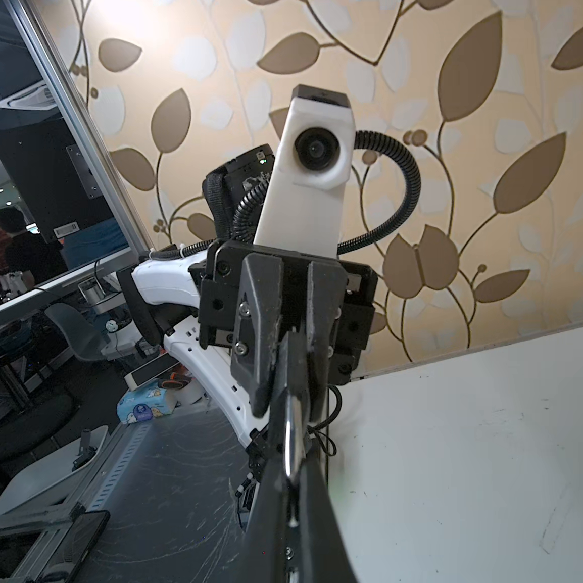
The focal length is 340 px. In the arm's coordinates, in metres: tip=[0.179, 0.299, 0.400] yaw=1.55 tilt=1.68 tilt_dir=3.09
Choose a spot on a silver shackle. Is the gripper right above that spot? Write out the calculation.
Silver shackle: pixel (290, 435)
Spot straight below the gripper: below the picture
Error right in the picture ~ 0.004 m
Error up in the picture ~ 0.005 m
Picture right, in the arm's axes = (cos(yaw), sin(yaw)) = (cos(1.55), sin(1.55)) = (0.021, 1.000)
Picture up, in the arm's axes = (-sin(yaw), cos(yaw)) = (-1.000, 0.021)
Move = error right * picture right + error up * picture up = 0.004 * (0.021, 1.000) + 0.005 * (-1.000, 0.021) = (-0.005, 0.004) m
Goal = tip + move = (0.179, 0.299) + (-0.005, 0.004) = (0.174, 0.303) m
Distance to move = sqrt((-0.005)**2 + 0.004**2) = 0.006 m
Lined up (within 0.02 m)? 0.006 < 0.02, so yes
